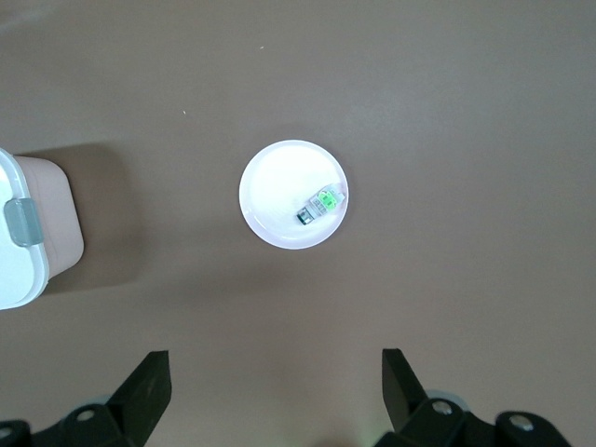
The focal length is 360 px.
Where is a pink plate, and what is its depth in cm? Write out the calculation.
Pixel: (276, 196)
Edge pixels: (265, 147), (322, 241)
Size in pixels = sqrt((322 - 265)^2 + (241 - 147)^2) = 110 px
Real size: about 18.5 cm
Depth = focal length * real size / size in pixels = 360 * 18.5 / 110 = 60.5 cm
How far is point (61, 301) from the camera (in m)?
0.671
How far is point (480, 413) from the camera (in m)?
0.677
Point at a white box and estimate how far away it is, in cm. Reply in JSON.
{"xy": [20, 250], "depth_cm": 49.6}
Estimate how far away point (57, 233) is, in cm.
56.5
